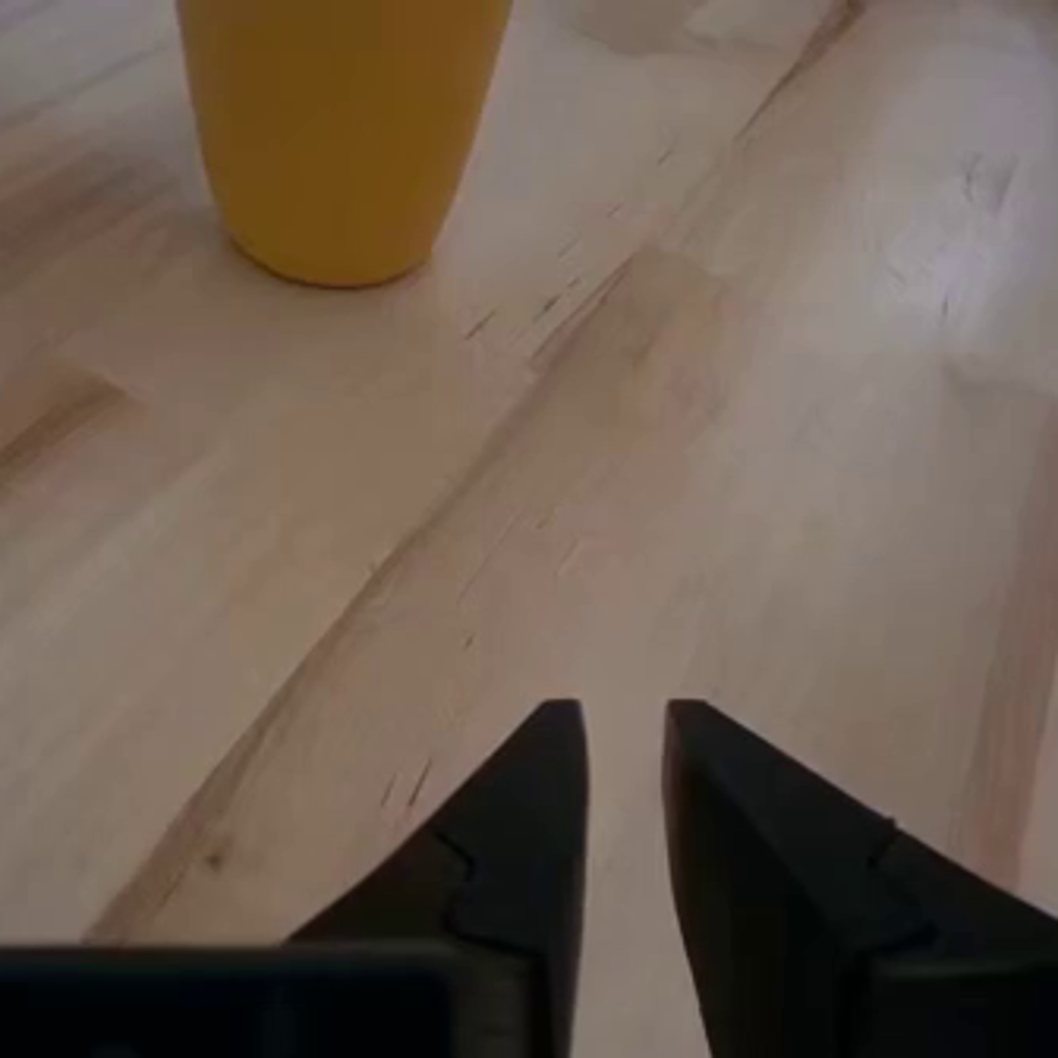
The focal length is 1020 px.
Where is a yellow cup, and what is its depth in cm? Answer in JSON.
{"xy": [338, 83], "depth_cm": 21.2}
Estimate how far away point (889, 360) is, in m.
0.292
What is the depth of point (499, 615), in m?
0.212
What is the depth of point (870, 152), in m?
0.367
